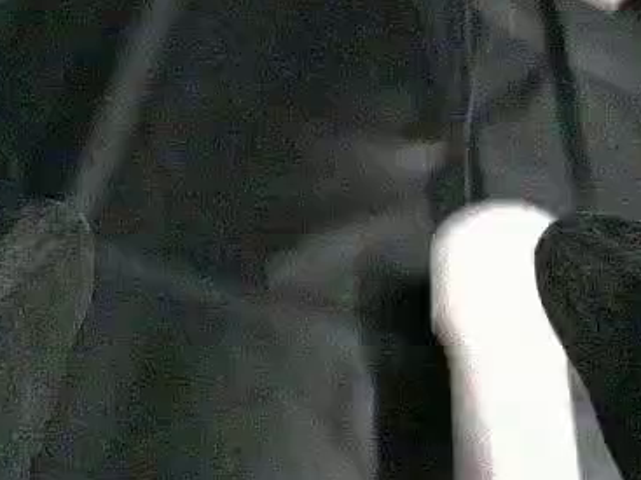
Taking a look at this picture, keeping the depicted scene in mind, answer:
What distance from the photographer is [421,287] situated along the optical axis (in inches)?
12.48

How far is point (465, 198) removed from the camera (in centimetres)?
36.4

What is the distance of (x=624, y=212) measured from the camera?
1.388ft

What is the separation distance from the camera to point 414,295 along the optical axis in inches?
12.30

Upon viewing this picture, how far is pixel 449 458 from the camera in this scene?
10.85 inches
